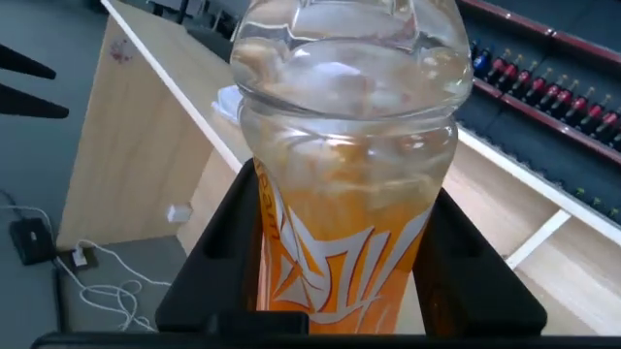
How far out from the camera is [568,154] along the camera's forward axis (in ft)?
5.590

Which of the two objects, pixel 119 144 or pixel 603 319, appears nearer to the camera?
pixel 603 319

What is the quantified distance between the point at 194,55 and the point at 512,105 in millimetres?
1773

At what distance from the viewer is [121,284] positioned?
4.140 ft

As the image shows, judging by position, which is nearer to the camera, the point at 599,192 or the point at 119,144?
the point at 119,144

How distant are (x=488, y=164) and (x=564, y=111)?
1.387 m

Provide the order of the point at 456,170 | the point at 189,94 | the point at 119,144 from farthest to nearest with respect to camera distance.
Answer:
the point at 119,144, the point at 456,170, the point at 189,94

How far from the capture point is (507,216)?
0.683m

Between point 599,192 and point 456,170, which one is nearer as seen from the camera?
point 456,170

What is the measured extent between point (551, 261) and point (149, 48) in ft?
3.183

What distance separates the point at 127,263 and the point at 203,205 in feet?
1.255

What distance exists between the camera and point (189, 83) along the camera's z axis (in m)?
0.660

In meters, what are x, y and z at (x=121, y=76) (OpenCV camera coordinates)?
(-0.584, -0.311, 1.003)

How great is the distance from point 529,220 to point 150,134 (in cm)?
116.7

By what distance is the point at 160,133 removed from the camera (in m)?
1.181

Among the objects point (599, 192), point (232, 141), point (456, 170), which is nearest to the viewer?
point (232, 141)

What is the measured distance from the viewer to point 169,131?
1195 mm

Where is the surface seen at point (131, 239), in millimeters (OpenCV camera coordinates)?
(-766, 282, 1393)

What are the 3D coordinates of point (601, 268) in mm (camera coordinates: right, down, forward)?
(536, 170, 586)

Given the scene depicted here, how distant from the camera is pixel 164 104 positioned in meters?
1.126

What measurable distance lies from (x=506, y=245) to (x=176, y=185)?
1192mm

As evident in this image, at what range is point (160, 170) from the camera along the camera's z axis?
1268 millimetres

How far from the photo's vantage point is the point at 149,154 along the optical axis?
120.6cm
